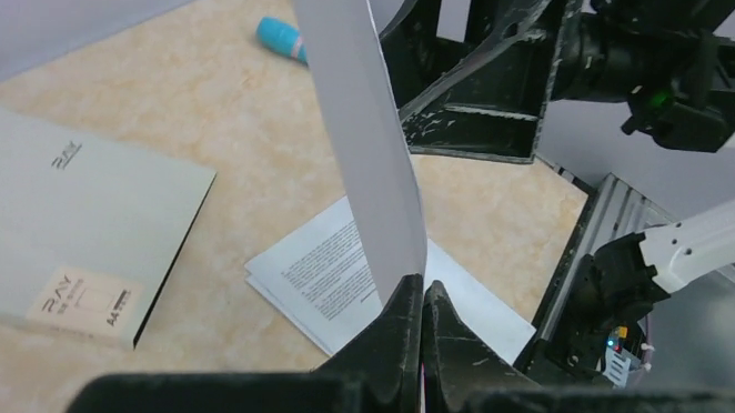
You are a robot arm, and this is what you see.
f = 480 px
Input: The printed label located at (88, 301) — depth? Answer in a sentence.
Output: Along the camera's viewing axis, the printed label located at (88, 301) is 45.8 centimetres out.
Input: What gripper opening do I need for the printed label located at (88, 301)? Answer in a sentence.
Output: The span of the printed label located at (88, 301) from edge to edge is 8.5 centimetres.
